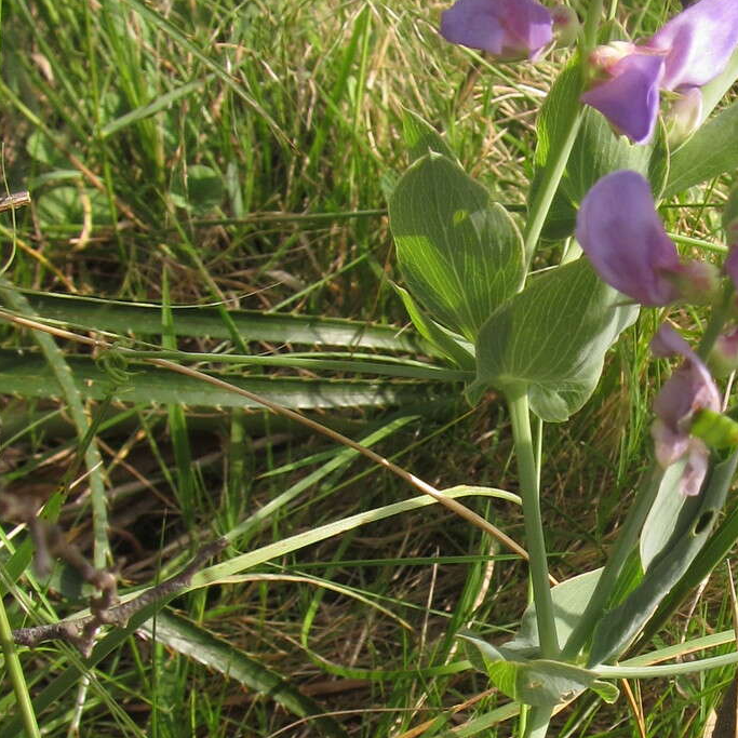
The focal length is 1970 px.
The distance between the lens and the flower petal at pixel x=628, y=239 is 24 centimeters.
